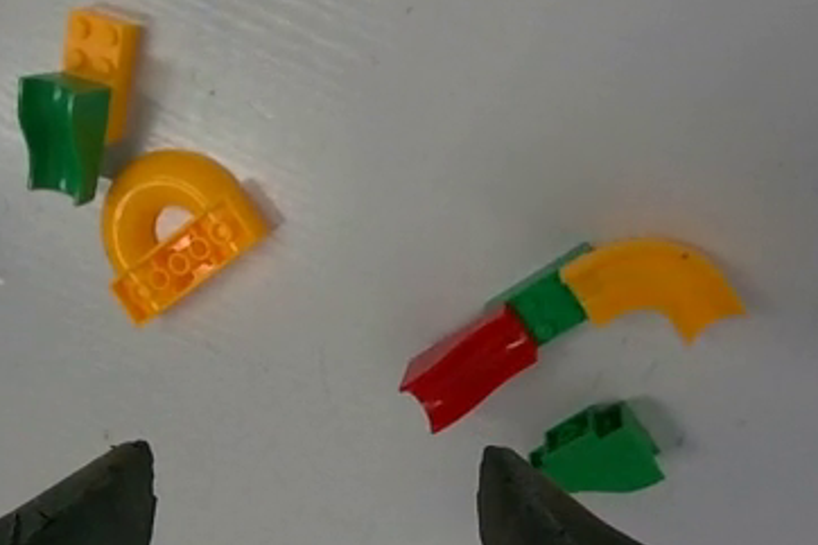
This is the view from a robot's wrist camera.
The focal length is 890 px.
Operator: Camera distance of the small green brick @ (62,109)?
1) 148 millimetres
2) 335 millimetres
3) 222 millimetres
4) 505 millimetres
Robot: 3
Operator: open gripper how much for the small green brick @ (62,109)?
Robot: 20 millimetres.
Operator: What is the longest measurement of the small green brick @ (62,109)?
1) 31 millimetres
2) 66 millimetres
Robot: 1
